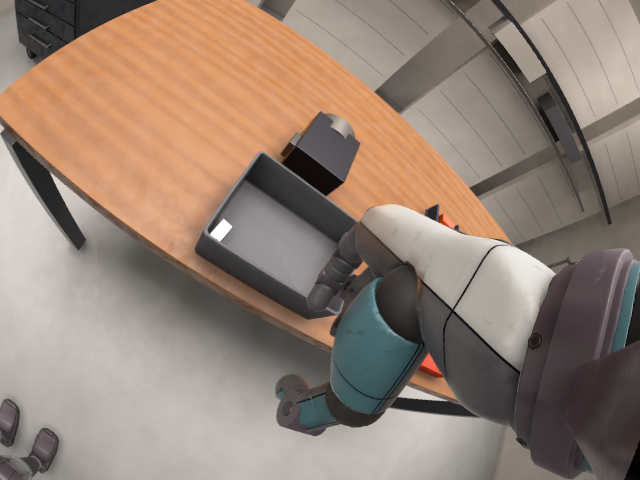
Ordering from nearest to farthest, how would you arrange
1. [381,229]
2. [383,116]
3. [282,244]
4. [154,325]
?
[381,229] < [282,244] < [383,116] < [154,325]

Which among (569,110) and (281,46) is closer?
(281,46)

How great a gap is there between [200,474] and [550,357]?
1.388 metres

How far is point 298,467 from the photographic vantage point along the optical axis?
1.078m

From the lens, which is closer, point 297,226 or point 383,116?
point 297,226

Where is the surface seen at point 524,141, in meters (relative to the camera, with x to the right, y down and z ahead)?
(1.885, -0.908, 2.031)

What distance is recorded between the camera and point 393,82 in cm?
248.2

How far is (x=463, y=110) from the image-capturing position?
2086 millimetres

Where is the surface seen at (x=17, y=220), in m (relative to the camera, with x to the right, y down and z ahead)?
(-1.325, -0.085, 0.729)

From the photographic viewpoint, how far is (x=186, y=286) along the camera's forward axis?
112.1 cm

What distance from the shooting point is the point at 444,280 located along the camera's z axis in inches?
3.18

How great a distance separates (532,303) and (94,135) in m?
0.595

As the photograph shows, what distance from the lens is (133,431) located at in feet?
2.561

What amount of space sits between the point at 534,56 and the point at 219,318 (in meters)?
2.515

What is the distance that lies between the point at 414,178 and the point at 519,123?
1.997 m

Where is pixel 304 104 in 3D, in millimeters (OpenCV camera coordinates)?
(-41, -355, 686)

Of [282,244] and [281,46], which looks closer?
[282,244]

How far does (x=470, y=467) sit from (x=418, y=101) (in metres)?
3.319

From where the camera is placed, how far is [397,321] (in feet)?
0.298

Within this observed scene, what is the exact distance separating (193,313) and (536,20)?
2.863m

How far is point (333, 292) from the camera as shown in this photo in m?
0.225

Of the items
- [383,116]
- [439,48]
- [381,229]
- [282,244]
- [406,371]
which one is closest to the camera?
[406,371]

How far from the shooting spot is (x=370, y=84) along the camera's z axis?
7.308 ft
